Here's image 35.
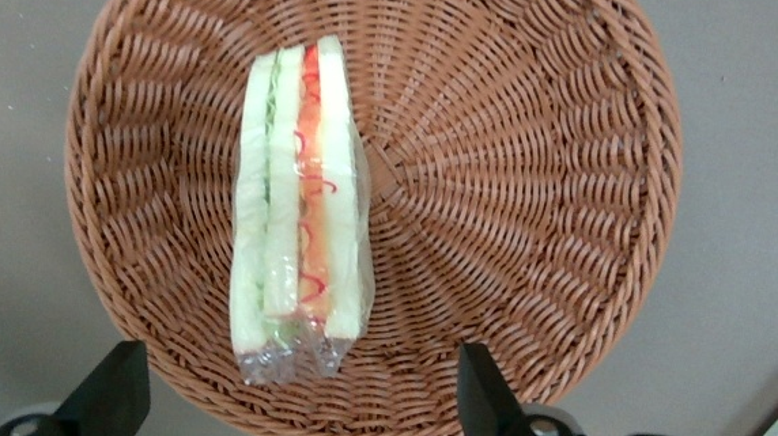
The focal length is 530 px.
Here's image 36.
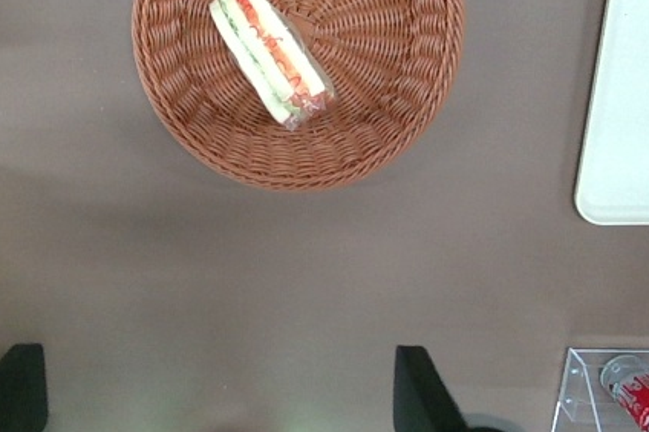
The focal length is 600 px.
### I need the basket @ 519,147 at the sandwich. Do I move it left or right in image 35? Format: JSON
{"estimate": "left"}

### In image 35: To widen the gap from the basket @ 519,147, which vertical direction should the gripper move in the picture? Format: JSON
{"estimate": "down"}

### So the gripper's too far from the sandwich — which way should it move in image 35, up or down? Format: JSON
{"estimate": "up"}

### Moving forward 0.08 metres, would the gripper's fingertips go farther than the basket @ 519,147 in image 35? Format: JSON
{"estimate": false}

